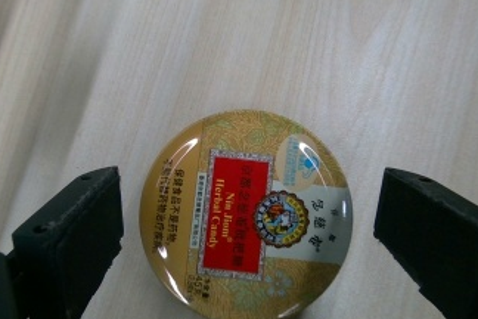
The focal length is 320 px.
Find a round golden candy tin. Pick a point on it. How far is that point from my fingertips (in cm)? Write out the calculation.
Where the fingertips would meet: pixel (248, 185), depth ~ 11.4 cm
Round golden candy tin: pixel (245, 211), depth ~ 10.5 cm
Ahead = object depth - fingertip depth = 10.5 - 11.4 = -0.9 cm
Right of the fingertips ~ -0.2 cm
Down from the fingertips ~ 0.8 cm
Straight-line distance = sqrt(ahead**2 + right**2 + down**2) = sqrt((-0.9)**2 + (-0.2)**2 + 0.8**2) = 1.2 cm
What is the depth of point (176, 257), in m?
0.104
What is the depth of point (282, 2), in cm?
13.6
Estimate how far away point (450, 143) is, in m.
0.131
